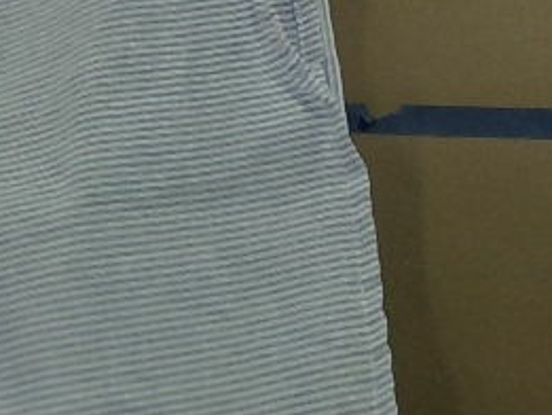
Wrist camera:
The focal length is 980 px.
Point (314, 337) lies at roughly 0.289 metres from the camera.
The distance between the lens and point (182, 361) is 0.293 metres.
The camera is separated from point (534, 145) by 0.297 metres.
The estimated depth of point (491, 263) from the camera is 0.290 metres.
